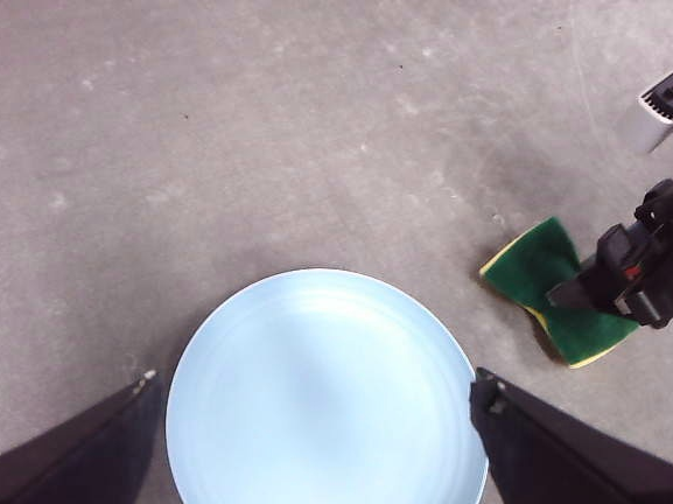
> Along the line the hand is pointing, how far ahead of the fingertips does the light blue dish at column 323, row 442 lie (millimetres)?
Still 169 mm.
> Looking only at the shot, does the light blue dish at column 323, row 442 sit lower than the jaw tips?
Yes.
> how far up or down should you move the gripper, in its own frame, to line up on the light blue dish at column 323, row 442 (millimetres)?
The gripper should go 146 mm down.
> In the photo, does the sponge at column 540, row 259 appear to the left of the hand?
No
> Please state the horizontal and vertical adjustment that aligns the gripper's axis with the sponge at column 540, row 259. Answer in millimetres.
Shift 173 mm right and 58 mm down.
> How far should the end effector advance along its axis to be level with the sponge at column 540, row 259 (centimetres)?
Looks like 27.9 cm.
